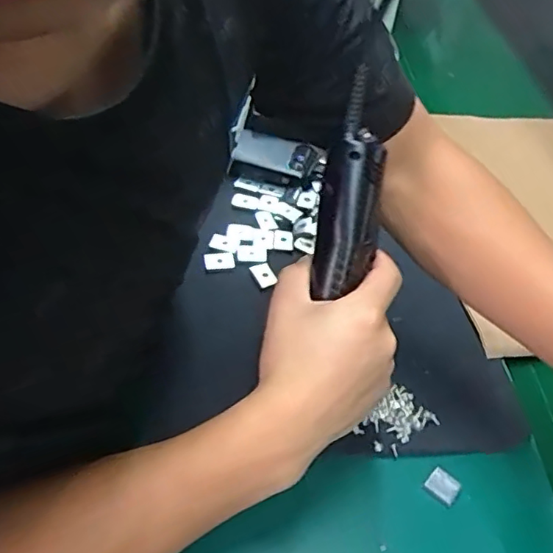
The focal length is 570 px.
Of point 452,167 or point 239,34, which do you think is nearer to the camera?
point 239,34

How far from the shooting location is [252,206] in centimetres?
62.6

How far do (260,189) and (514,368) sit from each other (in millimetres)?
321

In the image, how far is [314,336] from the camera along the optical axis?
0.35 m

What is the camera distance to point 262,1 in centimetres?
29.5

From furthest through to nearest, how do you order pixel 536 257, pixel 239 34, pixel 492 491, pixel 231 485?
pixel 492 491, pixel 536 257, pixel 231 485, pixel 239 34

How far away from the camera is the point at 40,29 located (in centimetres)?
20.4

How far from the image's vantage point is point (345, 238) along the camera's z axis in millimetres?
363

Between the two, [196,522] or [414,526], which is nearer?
[196,522]

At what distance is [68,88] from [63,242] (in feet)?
0.20

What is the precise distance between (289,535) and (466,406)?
184 mm

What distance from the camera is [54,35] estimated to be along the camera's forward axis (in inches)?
8.17

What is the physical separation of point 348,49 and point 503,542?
0.34 metres

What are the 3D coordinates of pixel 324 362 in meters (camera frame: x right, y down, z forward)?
(0.029, 0.052, 0.342)

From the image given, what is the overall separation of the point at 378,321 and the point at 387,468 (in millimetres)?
137

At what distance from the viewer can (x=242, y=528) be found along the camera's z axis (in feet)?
1.27

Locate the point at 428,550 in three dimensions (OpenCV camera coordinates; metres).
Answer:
(0.103, 0.186, 0.387)

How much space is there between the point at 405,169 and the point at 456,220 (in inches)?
1.99

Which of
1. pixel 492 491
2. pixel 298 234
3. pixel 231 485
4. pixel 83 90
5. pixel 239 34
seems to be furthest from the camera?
pixel 298 234

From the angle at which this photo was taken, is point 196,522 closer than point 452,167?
Yes

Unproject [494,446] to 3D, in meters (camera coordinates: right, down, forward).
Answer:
(0.170, 0.133, 0.443)

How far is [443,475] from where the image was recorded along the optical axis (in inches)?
16.54

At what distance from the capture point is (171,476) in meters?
0.33
